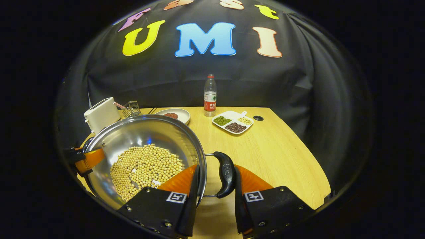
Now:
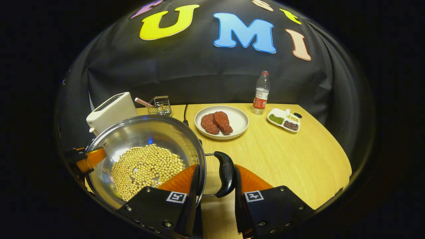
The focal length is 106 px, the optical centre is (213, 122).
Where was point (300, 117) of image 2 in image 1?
[262, 119]
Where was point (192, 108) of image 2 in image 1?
[157, 110]
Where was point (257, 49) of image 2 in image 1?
[214, 54]
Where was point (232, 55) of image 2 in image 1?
[191, 63]
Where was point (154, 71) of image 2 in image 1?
[133, 80]
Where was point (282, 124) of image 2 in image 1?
[224, 126]
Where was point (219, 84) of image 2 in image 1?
[180, 89]
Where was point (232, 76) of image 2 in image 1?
[190, 82]
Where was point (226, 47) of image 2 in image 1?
[185, 56]
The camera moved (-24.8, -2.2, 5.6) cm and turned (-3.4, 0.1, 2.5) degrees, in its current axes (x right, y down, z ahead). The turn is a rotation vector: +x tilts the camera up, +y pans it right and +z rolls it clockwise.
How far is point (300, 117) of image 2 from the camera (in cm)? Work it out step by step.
Match in image 1: (262, 119)
Lens distortion: too large to triangulate
Estimated depth ≈ 45.2 cm
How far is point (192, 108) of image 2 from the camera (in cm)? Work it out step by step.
Match in image 1: (157, 110)
Lens distortion: too large to triangulate
Estimated depth ≈ 54.7 cm
